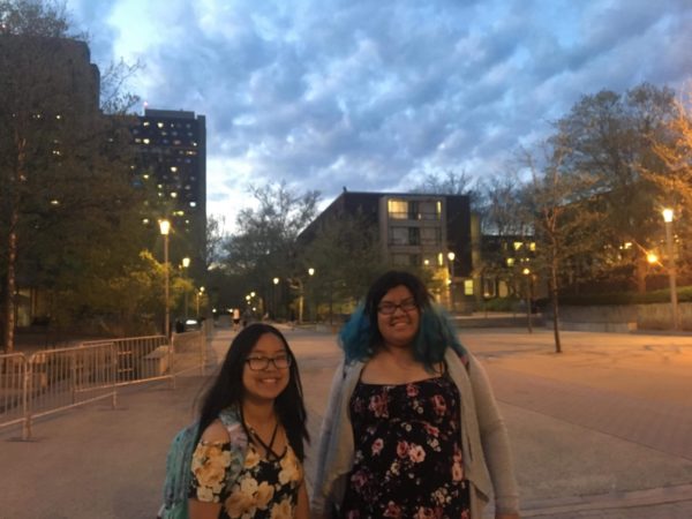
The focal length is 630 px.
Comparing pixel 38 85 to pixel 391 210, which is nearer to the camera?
pixel 38 85

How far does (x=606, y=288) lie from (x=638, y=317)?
10339mm

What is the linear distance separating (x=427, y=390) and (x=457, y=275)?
69.4 meters

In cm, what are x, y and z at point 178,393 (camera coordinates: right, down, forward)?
(-342, 274, 1288)

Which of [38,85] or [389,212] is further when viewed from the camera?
[389,212]

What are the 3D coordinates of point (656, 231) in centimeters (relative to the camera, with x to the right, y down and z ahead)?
(1816, -165, 3691)

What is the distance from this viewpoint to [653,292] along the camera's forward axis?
35.1 metres

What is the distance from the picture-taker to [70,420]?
981 cm

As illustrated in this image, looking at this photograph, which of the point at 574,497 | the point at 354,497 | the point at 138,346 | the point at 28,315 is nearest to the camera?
the point at 354,497

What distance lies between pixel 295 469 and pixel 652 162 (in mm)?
35831

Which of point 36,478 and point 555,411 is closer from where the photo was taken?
point 36,478

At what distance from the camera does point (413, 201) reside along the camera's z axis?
6912cm

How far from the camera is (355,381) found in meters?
2.60

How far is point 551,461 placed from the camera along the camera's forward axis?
6.64 m

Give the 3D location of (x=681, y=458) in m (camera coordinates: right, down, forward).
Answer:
(3.50, 2.08, 6.60)

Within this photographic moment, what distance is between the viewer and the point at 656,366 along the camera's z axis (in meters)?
15.2

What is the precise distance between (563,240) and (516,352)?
3.89 metres

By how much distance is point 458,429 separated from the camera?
8.20ft

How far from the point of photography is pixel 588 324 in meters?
36.6

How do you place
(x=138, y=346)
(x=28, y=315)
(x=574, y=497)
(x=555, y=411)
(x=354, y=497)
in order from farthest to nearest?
(x=28, y=315)
(x=138, y=346)
(x=555, y=411)
(x=574, y=497)
(x=354, y=497)

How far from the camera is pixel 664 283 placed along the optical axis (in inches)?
1553

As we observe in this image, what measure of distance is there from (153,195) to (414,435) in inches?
928

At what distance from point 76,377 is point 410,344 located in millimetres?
10283
